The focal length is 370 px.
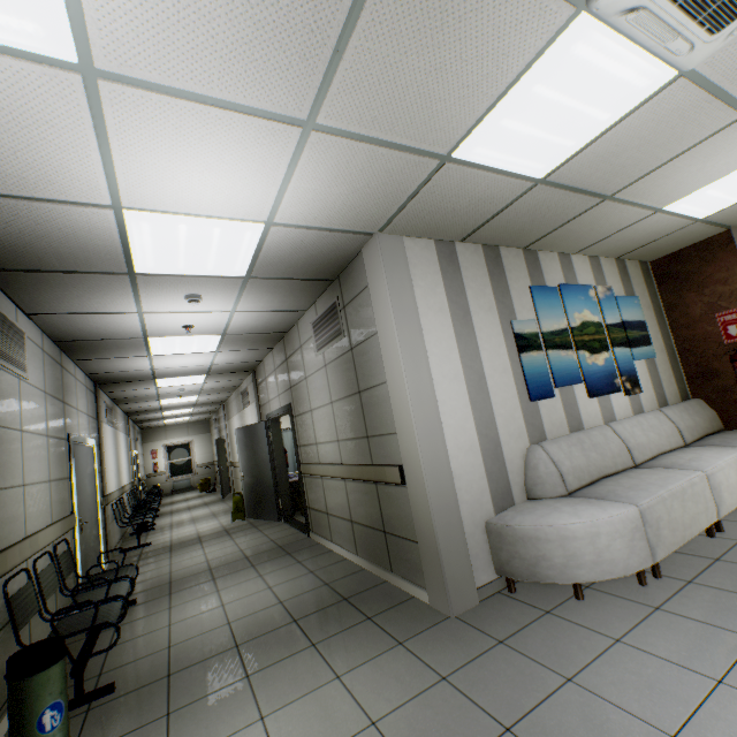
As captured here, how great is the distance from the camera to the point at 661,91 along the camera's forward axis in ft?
7.55

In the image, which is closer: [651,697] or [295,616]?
[651,697]

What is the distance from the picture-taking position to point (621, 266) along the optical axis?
5.40 metres

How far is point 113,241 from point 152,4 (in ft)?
6.01

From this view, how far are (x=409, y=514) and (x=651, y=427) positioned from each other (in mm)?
3297

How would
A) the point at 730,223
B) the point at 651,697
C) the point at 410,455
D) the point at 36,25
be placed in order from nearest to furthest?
1. the point at 36,25
2. the point at 651,697
3. the point at 410,455
4. the point at 730,223

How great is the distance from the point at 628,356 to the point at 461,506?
135 inches

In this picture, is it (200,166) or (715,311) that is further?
(715,311)

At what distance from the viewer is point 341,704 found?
2.20 m

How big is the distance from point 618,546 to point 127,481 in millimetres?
11722

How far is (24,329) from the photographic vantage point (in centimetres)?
361

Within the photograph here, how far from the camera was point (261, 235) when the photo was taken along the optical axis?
310cm

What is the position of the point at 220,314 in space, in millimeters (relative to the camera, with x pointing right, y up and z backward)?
(-1885, 682, -4695)

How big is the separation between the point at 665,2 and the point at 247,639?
4868 mm

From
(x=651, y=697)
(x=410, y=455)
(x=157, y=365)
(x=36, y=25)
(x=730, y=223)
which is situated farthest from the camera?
(x=157, y=365)

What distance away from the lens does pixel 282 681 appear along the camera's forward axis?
2.51 m

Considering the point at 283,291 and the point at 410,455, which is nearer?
the point at 410,455

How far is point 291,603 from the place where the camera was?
12.0 ft

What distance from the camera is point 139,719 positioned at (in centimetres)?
240

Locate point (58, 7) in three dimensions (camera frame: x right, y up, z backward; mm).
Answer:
(-1139, 1325, -1353)

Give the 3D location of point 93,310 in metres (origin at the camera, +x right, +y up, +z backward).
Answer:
(-2.90, 0.61, -3.90)

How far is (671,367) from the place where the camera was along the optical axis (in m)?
5.45

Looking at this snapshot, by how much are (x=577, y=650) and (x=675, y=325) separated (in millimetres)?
5304
